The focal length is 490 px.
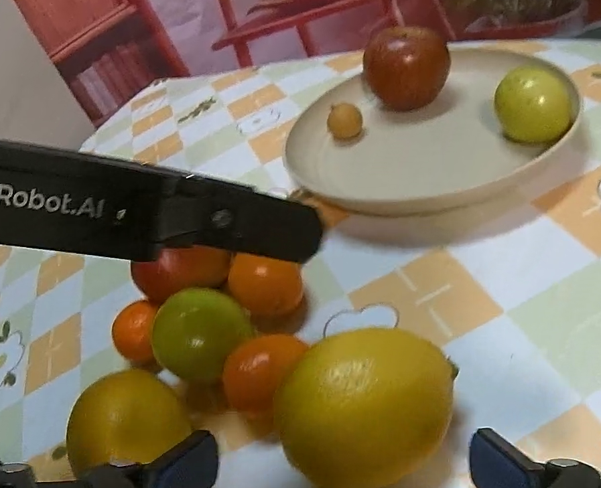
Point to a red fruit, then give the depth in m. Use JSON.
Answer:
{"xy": [182, 267], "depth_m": 0.251}

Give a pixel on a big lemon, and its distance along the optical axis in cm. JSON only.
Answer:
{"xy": [366, 411], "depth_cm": 14.4}

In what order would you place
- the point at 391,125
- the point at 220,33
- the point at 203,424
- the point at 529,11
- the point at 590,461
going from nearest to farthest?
the point at 590,461 → the point at 203,424 → the point at 391,125 → the point at 220,33 → the point at 529,11

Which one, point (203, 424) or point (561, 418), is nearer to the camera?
point (561, 418)

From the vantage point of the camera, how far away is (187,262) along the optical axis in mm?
251

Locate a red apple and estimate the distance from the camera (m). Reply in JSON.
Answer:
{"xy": [407, 67], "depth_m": 0.324}

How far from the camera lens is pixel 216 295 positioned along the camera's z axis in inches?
9.11

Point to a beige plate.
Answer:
(433,187)

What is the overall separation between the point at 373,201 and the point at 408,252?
32 millimetres

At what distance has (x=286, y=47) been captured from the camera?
938mm

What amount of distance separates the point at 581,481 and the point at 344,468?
8.5cm

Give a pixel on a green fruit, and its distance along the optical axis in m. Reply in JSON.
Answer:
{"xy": [202, 334], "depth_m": 0.218}

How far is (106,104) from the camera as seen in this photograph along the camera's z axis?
2.946 feet

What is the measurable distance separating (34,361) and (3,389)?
1.39 inches

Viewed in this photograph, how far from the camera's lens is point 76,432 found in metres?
0.180

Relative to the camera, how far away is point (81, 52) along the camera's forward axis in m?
0.827

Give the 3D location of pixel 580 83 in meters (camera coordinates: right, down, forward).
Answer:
(0.205, -0.129, 0.322)

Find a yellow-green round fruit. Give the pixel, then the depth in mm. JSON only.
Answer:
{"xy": [534, 104], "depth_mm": 256}

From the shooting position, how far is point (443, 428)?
6.01 inches

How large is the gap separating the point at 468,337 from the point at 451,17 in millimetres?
962

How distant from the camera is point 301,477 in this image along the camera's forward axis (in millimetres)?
185

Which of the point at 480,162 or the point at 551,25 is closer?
the point at 480,162

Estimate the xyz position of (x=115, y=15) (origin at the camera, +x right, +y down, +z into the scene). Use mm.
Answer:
(-341, -429, 808)
